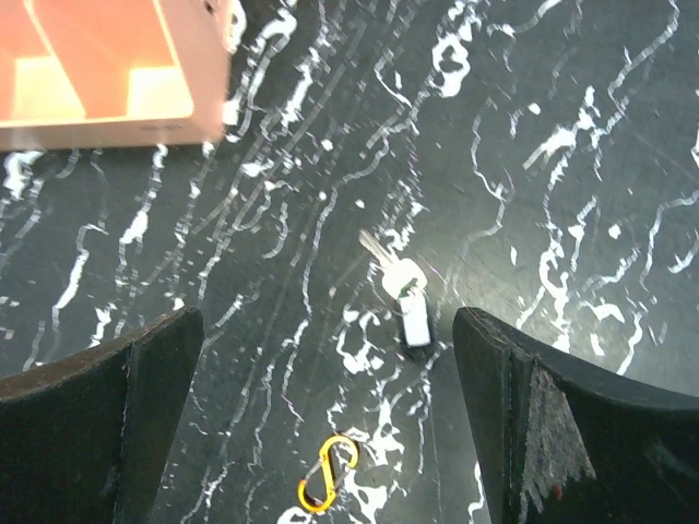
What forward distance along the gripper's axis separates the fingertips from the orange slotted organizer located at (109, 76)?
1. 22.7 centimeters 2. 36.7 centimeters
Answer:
1
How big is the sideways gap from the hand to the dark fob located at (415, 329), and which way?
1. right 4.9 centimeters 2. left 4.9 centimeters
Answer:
1
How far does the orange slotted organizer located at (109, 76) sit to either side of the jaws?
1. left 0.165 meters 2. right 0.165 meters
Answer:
1
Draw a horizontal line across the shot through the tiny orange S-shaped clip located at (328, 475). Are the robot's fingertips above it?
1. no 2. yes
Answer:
2
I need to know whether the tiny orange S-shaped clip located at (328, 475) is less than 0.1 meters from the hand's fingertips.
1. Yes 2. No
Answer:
2
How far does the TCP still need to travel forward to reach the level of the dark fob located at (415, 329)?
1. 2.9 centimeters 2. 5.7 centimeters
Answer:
2
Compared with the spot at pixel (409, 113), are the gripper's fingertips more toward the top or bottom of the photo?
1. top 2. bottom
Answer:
2
